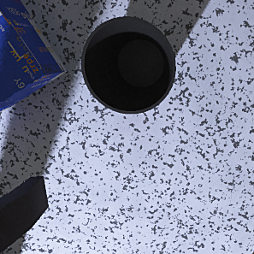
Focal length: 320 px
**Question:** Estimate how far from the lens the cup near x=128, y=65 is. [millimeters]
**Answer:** 402 millimeters

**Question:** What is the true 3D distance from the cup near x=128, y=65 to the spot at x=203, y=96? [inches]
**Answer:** 4 inches

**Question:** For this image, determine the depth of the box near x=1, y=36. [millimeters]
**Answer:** 351 millimeters

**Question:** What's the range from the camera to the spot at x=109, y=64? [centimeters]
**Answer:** 38 centimeters

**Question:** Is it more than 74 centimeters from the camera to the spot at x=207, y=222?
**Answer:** no

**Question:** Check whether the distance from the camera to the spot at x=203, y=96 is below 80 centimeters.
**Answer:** yes

